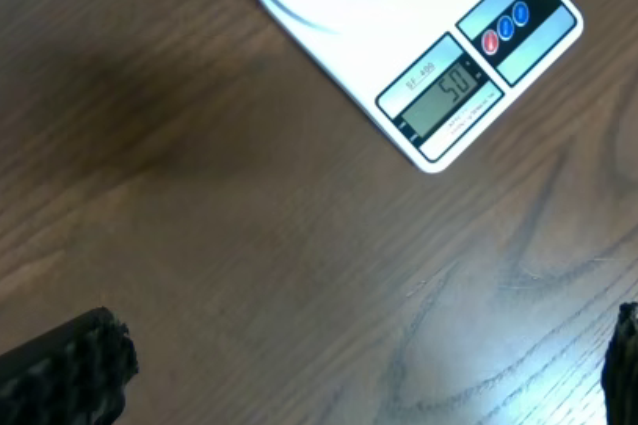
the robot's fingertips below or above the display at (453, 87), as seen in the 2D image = Below.
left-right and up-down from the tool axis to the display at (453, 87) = Right: 5.2 cm, down: 2.6 cm.
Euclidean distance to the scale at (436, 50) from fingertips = 25.9 cm.
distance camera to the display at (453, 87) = 32.8 cm.
